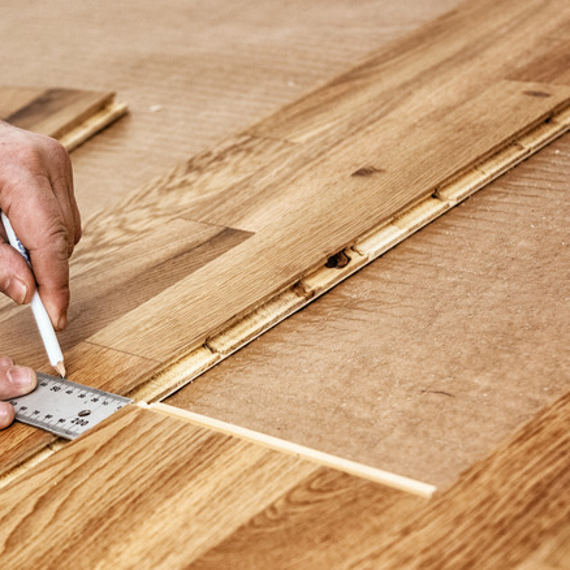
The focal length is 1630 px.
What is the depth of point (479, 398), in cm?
90.1
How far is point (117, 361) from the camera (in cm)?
101.5
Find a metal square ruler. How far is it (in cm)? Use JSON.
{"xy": [30, 409], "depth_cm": 98.5}
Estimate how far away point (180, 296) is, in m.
1.062
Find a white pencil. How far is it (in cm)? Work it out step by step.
Pixel: (38, 307)
Edges: (4, 212), (63, 376)
Apparent size = √((63 − 4)² + (376 − 212)²) = 174 px
Actual size ≈ 10.7 cm
Depth = focal length × actual size ÷ apparent size = 1630 × 10.7 ÷ 174 = 100.2 cm
